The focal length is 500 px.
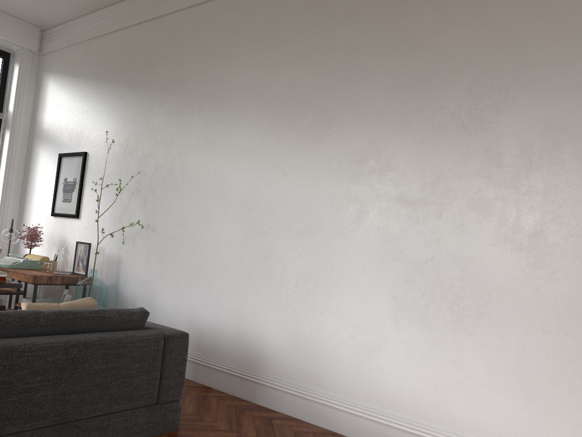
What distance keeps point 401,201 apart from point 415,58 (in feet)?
3.35

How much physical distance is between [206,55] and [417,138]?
2.50m

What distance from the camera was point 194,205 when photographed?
4.85 metres

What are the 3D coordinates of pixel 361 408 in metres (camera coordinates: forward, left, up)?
(3.54, -0.49, -1.25)

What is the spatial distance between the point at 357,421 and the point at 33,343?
2.17 m

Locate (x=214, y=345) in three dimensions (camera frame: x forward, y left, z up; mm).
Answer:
(4493, 682, -1030)

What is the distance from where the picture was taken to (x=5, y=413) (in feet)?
8.13

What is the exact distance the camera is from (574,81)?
116 inches

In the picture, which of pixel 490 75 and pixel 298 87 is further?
pixel 298 87

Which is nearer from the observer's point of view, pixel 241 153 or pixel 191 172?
pixel 241 153

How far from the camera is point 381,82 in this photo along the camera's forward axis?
12.2 ft

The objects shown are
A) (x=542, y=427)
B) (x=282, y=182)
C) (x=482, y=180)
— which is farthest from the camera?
(x=282, y=182)

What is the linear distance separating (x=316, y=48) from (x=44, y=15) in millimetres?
4455

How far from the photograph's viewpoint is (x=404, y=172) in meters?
3.54

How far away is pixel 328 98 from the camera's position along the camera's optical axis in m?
4.01

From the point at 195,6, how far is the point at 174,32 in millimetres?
363

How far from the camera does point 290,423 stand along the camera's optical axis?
3720 mm

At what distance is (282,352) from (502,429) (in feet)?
5.57

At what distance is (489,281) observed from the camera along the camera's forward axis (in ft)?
10.2

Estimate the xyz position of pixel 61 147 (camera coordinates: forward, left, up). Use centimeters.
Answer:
(655, 299, 106)

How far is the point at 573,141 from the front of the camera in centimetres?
291

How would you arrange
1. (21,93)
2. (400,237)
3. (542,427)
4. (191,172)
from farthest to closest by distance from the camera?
(21,93)
(191,172)
(400,237)
(542,427)

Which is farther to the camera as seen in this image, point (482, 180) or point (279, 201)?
point (279, 201)
